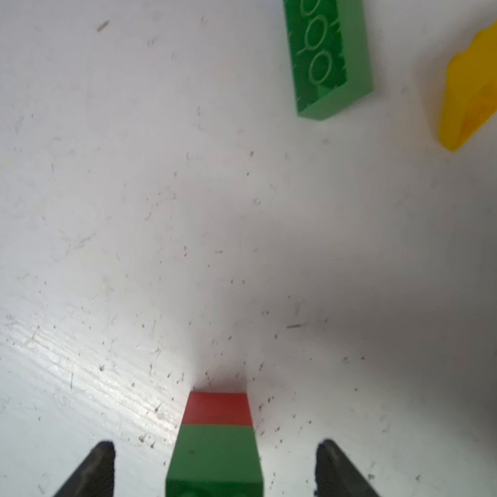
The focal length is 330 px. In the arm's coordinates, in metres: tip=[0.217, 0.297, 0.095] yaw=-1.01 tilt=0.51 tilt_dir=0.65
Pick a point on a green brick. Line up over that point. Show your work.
Green brick: at (328, 40)
Going straight down, the gripper lands at: (226, 377)
Gap right in the picture: about 0.047 m
Gap up in the picture: about 0.154 m
Picture right, in the arm's axes = (cos(yaw), sin(yaw)) = (cos(-1.01), sin(-1.01)) = (0.532, -0.847)
Picture up, in the arm's axes = (-sin(yaw), cos(yaw)) = (0.847, 0.532)
Move = gap right * picture right + gap up * picture up = 0.047 * (0.532, -0.847) + 0.154 * (0.847, 0.532) = (0.155, 0.042) m
Target = tip + move = (0.217, 0.297) + (0.155, 0.042) = (0.372, 0.339) m
Length of the move = sqrt(0.155^2 + 0.042^2) = 0.161 m
Lined up already (within 0.02 m)? 0.161 >= 0.02, so no
